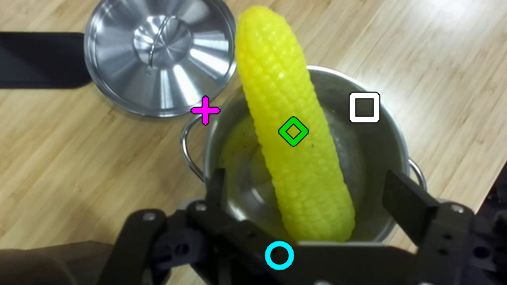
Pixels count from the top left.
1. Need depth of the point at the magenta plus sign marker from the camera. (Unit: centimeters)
22.9
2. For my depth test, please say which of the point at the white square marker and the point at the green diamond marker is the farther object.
point at the white square marker
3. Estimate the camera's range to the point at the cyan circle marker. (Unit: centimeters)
8.2
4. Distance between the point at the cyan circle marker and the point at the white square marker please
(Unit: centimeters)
15.1
